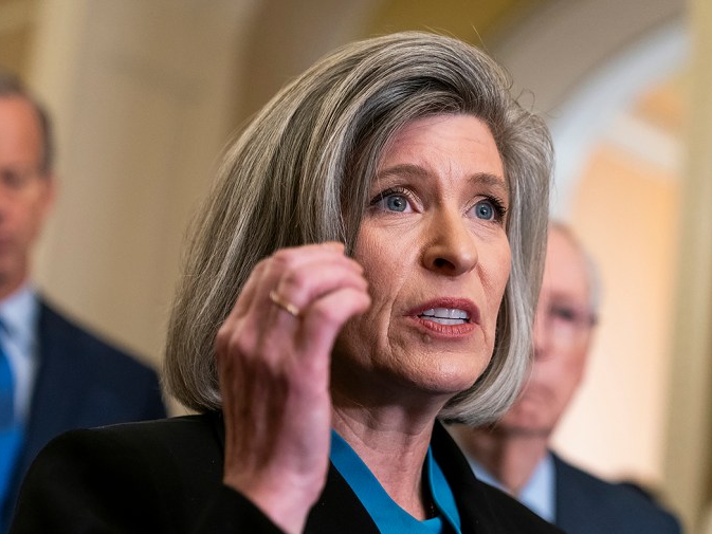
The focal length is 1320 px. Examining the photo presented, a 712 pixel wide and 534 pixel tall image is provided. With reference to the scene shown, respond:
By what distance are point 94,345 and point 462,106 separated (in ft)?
5.01

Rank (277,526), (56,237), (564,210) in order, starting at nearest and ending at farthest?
(277,526) < (56,237) < (564,210)

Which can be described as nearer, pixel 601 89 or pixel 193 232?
pixel 193 232

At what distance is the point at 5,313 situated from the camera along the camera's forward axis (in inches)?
122

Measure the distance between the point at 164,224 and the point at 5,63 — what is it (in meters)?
1.24

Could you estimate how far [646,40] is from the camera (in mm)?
6826

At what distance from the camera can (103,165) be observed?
6.70 m

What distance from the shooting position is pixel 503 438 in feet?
9.57

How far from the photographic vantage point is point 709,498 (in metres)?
4.70

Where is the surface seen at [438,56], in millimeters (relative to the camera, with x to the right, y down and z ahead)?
(115, -293, 1841)

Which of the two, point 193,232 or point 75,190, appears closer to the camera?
point 193,232

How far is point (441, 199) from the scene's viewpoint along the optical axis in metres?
1.74

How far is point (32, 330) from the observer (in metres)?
3.12

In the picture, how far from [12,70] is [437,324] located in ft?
19.1

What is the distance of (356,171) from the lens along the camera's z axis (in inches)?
69.5

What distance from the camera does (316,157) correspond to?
1.76 m

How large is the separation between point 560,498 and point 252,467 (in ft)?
4.95

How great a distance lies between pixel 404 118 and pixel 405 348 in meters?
0.32

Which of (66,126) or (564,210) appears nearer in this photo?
(66,126)

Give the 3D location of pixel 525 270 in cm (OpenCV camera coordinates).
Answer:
(26, 0, 205)

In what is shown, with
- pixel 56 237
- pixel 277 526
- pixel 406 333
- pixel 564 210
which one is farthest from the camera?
pixel 564 210

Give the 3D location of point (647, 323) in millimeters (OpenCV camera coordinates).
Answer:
(3114, 598, 14115)

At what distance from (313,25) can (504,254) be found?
5517 millimetres
